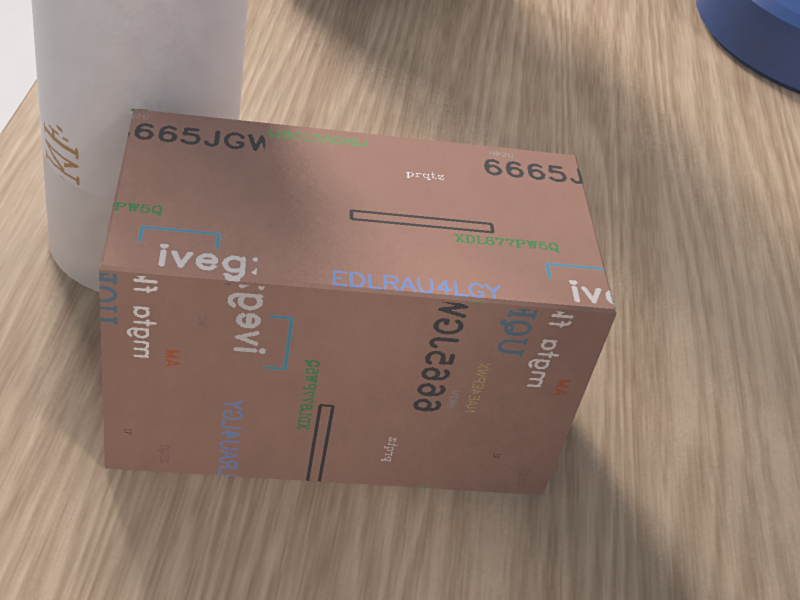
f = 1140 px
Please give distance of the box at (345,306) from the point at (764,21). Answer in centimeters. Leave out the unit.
32.7

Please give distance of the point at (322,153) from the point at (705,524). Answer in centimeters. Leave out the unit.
15.6

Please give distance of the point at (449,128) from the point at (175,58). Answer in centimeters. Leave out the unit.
17.4

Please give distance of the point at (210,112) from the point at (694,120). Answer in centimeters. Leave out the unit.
25.0

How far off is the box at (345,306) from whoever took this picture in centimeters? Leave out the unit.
27.6

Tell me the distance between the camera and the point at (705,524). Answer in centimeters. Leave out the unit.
33.6

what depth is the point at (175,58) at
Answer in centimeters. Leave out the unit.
30.8

